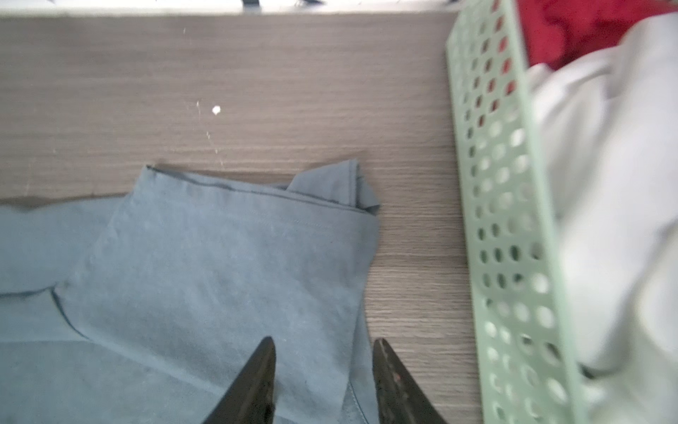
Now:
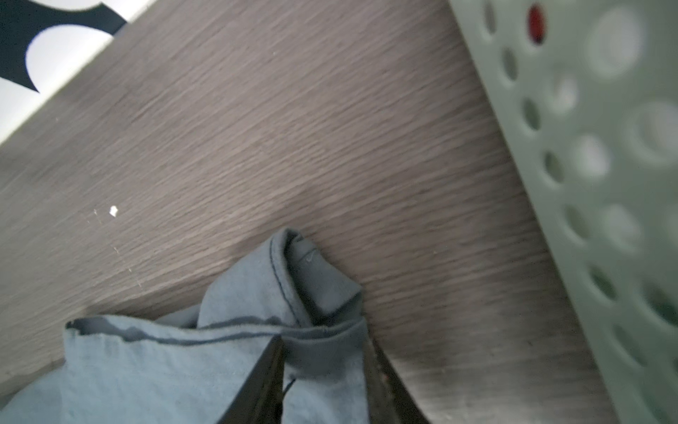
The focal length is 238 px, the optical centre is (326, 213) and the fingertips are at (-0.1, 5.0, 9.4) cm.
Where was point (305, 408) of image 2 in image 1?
[336, 252]
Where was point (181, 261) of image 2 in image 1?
[264, 160]
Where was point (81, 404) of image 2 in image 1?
[132, 227]
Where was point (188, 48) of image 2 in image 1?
[313, 48]
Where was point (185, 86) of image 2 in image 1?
[305, 66]
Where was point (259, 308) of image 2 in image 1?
[328, 193]
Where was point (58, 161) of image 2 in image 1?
[173, 56]
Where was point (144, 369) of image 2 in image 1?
[226, 208]
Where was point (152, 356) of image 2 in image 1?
[239, 200]
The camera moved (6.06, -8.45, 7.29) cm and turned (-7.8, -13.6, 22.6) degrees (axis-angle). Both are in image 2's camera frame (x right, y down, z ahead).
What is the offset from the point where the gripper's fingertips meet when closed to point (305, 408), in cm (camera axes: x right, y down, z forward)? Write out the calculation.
In image 1: (336, 252)
Lens distortion: small
Without the rotation = (336, 252) rotated by (7.8, 13.6, -22.6) degrees = (401, 203)
Shift in y = 203 − 408 = -205 px
Pixels from centre = 203 − 213 = -10 px
Depth = (focal length × move down − pixels from centre × move ahead) ÷ shift = (238 × (-8.45) − (-10) × 7.29) ÷ (-205) = (-2011.1 − (-72.9)) ÷ (-205) = -1938.2 ÷ (-205) = 9.5 cm
Right of the camera ≈ -0.8 cm
Down from the camera ≈ 7.3 cm
Offset = (right, down, depth) − fingertips = (-0.8, 7.3, 9.5) − (-0.1, 5.0, 9.4) = (-0.7, 2.3, 0.1) cm
Would closing now pinch that exact spot? no
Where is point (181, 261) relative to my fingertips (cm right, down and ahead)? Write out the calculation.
In image 1: (264, 160)
Lens distortion: small
Without the rotation = (264, 160) rotated by (7.8, 13.6, -22.6) degrees = (298, 146)
Shift in x = 298 − 181 = 117 px
Pixels from centre = 298 − 326 = -28 px
Depth = (focal length × move right − pixels from centre × move ahead) ÷ shift = (238 × 6.06 − (-28) × 7.29) ÷ 117 = (1442.28 − (-204.12)) ÷ 117 = 1646.4 ÷ 117 = 14.1 cm
Right of the camera ≈ -8.6 cm
Down from the camera ≈ 2.6 cm
Offset = (right, down, depth) − fingertips = (-8.6, 2.6, 14.1) − (-0.1, 5.0, 9.4) = (-8.5, -2.4, 4.7) cm
Would closing now pinch that exact spot? no
